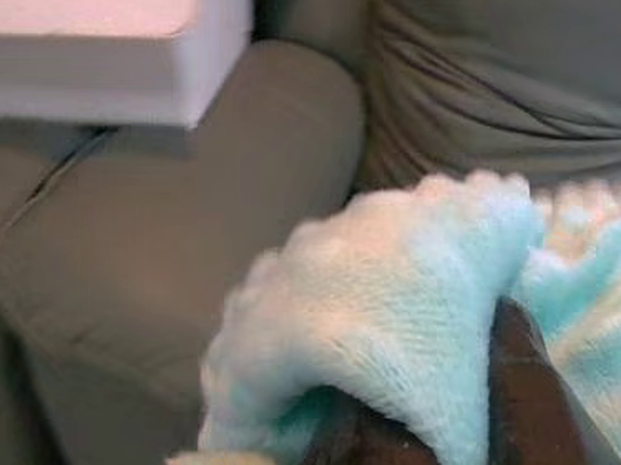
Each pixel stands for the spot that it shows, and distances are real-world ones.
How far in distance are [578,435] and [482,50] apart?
2.942 ft

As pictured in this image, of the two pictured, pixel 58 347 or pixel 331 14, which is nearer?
pixel 58 347

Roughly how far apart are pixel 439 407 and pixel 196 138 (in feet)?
2.233

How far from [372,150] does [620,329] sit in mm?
899

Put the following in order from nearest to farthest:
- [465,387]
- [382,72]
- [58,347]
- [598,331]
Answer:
[465,387] < [598,331] < [58,347] < [382,72]

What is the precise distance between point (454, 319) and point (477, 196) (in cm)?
2.9

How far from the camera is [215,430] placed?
0.344ft

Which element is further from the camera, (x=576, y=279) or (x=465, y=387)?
(x=576, y=279)

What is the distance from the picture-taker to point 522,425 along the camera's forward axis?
63 millimetres

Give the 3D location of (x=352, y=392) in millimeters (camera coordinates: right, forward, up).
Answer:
(4, 69, -17)

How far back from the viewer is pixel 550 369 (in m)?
0.072

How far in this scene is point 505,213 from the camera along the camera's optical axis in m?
0.096

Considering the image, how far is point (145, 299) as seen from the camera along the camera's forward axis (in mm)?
565

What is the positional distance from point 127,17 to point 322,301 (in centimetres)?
57.5

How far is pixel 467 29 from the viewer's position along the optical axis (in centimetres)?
89.5

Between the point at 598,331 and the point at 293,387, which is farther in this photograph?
the point at 598,331

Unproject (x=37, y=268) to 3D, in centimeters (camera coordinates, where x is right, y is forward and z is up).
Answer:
(-21.9, 57.5, -3.0)

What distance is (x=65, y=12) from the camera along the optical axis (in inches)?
23.73

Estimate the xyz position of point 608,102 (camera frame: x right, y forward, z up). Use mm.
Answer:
(402, 890, 176)

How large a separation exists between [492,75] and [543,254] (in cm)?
85.0

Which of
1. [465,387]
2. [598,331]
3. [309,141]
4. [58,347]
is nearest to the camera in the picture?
[465,387]

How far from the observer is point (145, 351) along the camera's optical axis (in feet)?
1.806

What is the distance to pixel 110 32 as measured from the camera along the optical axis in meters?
0.604
